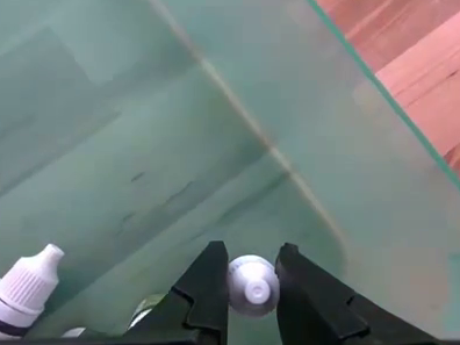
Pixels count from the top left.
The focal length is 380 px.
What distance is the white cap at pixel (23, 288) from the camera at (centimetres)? Roughly 11.5 centimetres from the viewpoint.
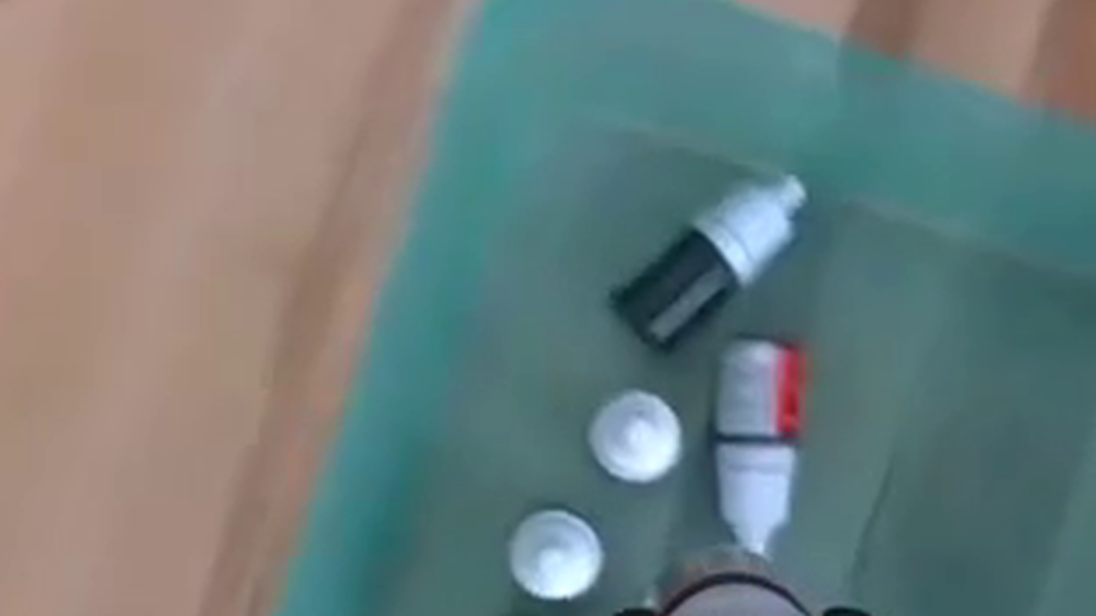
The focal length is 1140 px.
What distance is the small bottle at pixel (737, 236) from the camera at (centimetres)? Roughly 24.5 centimetres from the viewpoint.
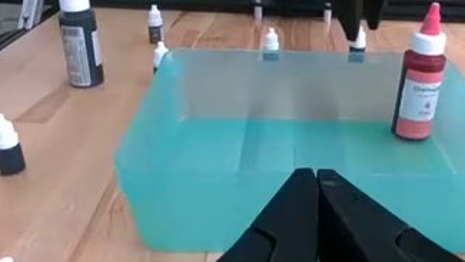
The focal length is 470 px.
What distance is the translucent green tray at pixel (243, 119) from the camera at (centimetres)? Roughly 44.1 centimetres from the viewpoint.
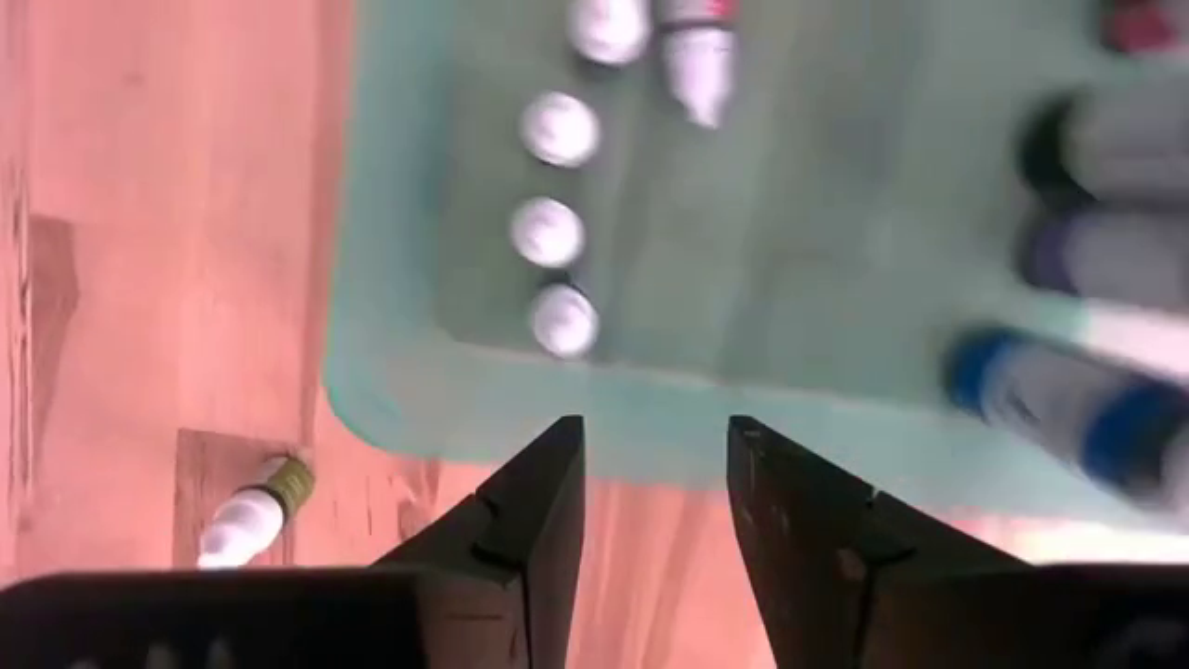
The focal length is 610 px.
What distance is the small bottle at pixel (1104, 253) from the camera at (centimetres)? Roughly 17.5 centimetres from the viewpoint.
